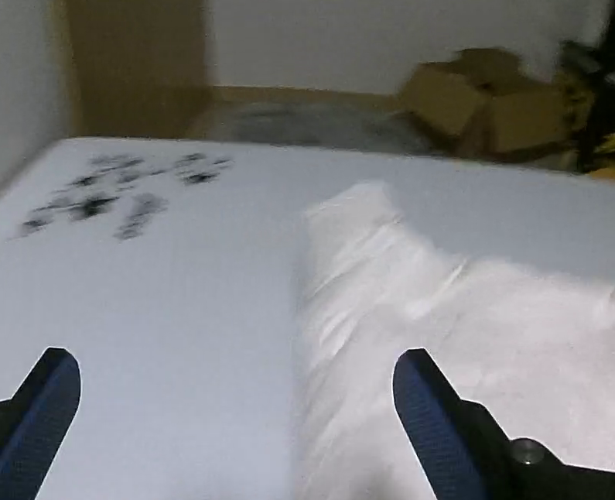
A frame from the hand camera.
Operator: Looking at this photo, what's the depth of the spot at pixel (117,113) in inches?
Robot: about 38.4 inches
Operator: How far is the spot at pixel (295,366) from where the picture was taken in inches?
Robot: about 14.8 inches
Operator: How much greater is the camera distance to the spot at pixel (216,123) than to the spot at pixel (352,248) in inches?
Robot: about 45.7 inches
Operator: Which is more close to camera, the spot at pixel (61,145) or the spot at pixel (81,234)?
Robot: the spot at pixel (81,234)
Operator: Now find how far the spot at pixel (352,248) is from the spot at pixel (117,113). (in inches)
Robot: about 29.5 inches
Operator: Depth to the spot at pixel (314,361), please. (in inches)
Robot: about 13.9 inches
